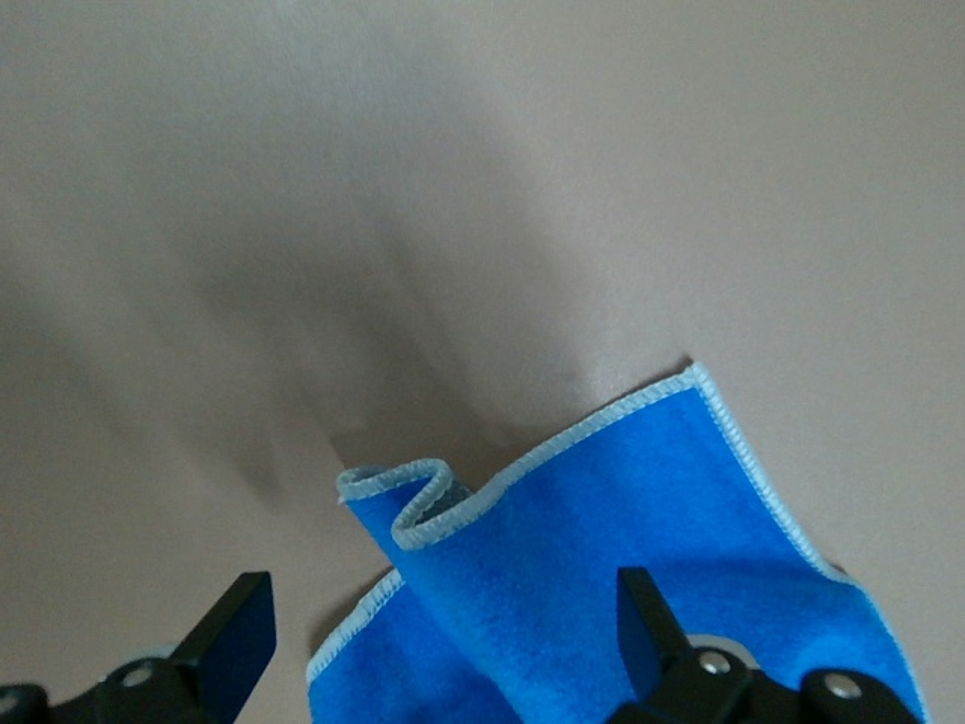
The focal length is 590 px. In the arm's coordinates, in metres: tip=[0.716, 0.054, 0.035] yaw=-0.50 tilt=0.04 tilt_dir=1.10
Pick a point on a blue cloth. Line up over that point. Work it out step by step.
Blue cloth: at (490, 622)
Spot straight below the gripper: (448, 568)
Gap right in the image ≈ 0.012 m
Gap up in the image ≈ -0.017 m
Image right, in the arm's axes = (cos(yaw), sin(yaw)) = (cos(-0.50), sin(-0.50)) = (0.878, -0.479)
Image up, in the arm's axes = (-sin(yaw), cos(yaw)) = (0.479, 0.878)
Move = gap right × image right + gap up × image up = 0.012 × (0.878, -0.479) + (-0.017) × (0.479, 0.878) = (0.002, -0.021) m
Target = tip + move = (0.716, 0.054) + (0.002, -0.021) = (0.718, 0.033) m
Distance to move = √(0.002² + (-0.021)²) = 0.021 m
Lined up before moving (within 0.02 m)? 0.021 ≥ 0.02, so no
